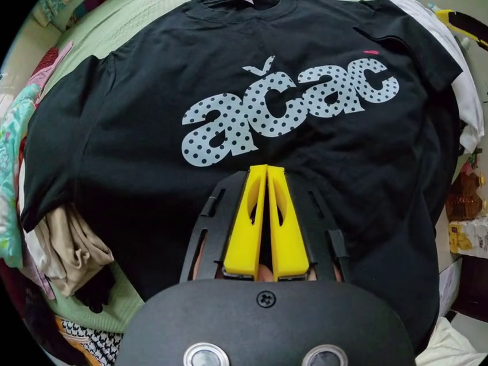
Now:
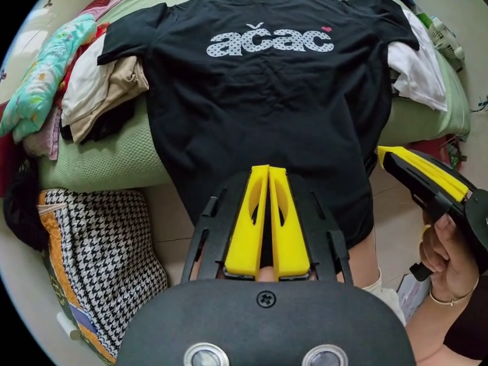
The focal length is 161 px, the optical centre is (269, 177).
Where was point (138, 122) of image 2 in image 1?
[129, 293]
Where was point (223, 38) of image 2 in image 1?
[207, 111]
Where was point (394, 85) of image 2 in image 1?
[459, 140]
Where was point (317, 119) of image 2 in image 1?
[399, 243]
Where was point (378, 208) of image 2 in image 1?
hidden
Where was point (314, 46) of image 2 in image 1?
[368, 96]
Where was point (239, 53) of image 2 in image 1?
[250, 143]
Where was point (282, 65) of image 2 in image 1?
[341, 161]
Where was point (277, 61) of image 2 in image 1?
[330, 150]
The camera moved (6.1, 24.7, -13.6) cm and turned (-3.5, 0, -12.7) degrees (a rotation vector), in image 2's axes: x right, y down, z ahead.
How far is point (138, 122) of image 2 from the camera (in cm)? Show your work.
In image 1: (129, 293)
Lens distortion: too large to triangulate
Estimated depth ≈ 29.1 cm
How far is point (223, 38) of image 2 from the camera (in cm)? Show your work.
In image 1: (207, 111)
Lens distortion: too large to triangulate
Estimated depth ≈ 30.9 cm
